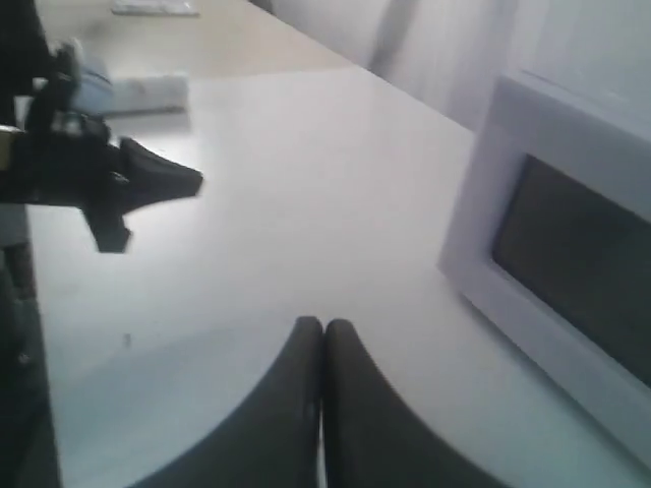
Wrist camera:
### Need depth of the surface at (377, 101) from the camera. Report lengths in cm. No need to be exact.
Around 109 centimetres

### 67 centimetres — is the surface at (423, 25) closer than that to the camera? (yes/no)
No

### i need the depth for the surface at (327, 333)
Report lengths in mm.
Around 107 millimetres

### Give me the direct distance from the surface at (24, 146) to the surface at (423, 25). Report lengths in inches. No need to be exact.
Around 39 inches

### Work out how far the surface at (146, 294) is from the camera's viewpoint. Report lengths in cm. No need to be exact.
Around 52 centimetres

